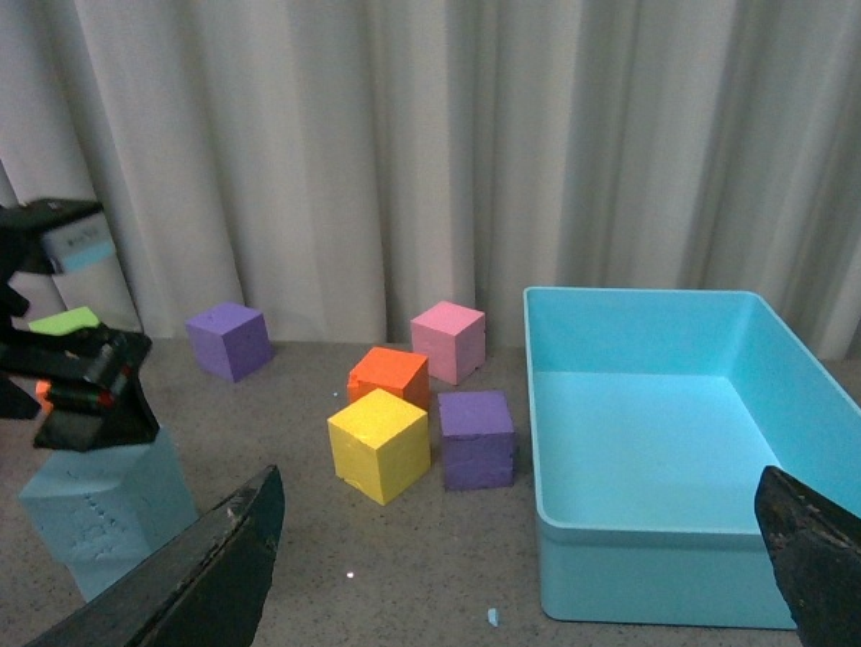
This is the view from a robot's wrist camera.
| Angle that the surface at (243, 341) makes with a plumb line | 1 deg |
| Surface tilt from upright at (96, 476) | 84 deg |
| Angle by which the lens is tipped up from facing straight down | 63 deg |
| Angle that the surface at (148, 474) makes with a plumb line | 1 deg |
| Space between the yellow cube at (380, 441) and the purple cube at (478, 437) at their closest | 10 millimetres |
